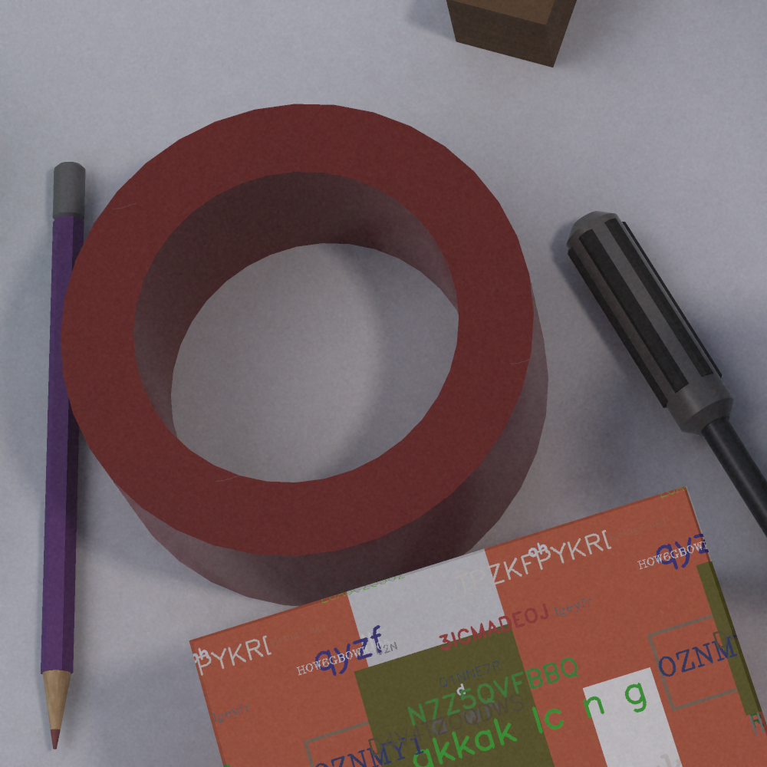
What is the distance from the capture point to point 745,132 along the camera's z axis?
789 mm

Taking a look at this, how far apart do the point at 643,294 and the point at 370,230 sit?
0.069m

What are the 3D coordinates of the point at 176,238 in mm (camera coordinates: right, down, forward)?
(-49, -34, 751)

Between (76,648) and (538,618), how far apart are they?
0.458 feet

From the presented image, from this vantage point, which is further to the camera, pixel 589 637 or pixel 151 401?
pixel 151 401

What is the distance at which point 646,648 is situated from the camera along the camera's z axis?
2.215 feet

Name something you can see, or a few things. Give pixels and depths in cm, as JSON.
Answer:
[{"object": "pencil", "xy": [60, 457], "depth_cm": 77.6}]

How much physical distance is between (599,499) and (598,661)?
0.094 meters

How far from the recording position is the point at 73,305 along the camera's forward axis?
744 millimetres

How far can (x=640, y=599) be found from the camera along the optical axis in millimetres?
678

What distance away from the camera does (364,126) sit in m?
0.749

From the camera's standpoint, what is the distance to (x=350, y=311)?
786mm

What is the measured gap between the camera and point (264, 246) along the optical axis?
0.787 meters

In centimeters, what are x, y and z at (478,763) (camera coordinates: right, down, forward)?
(2.0, 8.0, 67.2)

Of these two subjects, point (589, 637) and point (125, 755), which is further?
point (125, 755)

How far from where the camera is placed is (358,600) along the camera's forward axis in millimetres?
686

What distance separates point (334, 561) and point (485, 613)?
5.6 cm
